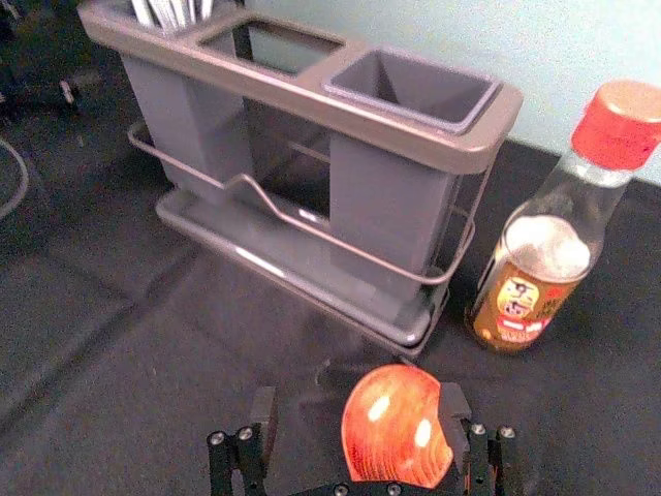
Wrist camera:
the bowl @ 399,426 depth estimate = 0.22 metres.
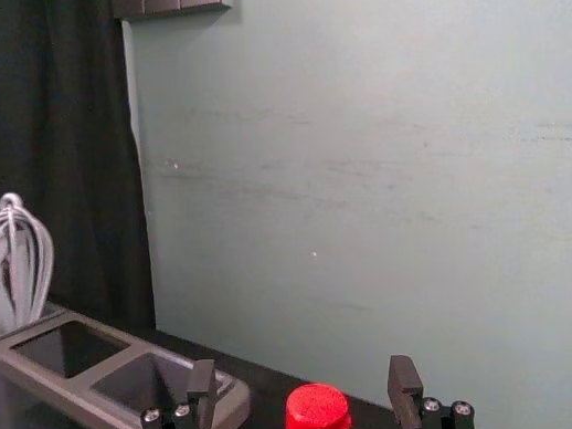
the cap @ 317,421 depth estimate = 0.20 metres.
